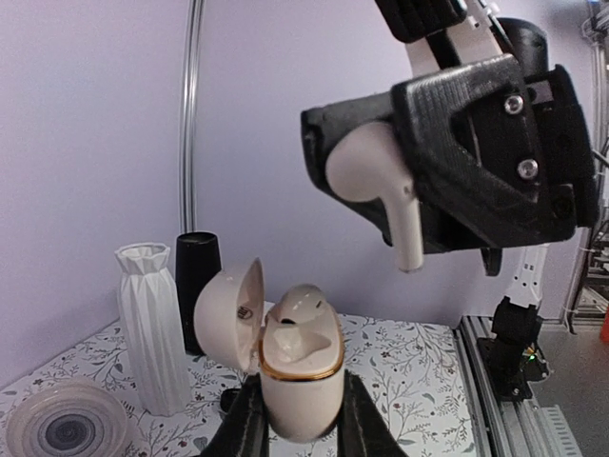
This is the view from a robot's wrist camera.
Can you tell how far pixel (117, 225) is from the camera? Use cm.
Roughly 62 centimeters from the viewpoint.
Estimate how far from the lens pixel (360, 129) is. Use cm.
I'd estimate 6 centimeters.
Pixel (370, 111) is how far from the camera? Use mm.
Roughly 66 millimeters.
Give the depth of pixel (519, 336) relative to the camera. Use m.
It's roughly 0.43 meters from the lens.
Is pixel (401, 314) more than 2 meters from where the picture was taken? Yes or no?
No
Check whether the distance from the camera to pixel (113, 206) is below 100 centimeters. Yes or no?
Yes
